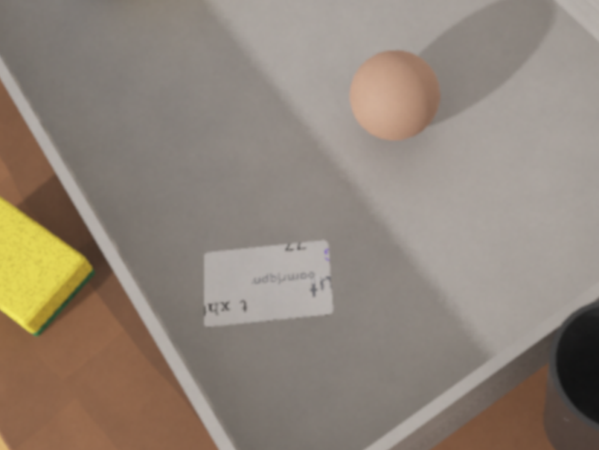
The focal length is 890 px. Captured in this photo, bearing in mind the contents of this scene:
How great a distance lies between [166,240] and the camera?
2.063ft

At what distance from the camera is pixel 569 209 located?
60.3 cm

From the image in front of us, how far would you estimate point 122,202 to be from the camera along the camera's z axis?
2.123 feet

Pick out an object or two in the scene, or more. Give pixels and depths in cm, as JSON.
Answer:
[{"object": "card", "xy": [267, 284], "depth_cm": 60.4}, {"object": "sponge", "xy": [17, 264], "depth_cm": 60.8}, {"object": "ball", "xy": [395, 95], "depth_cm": 59.2}]

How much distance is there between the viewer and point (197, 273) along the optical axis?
2.016ft

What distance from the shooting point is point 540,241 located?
595 mm

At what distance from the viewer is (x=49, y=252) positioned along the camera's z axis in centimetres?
61.0

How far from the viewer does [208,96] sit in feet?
2.233
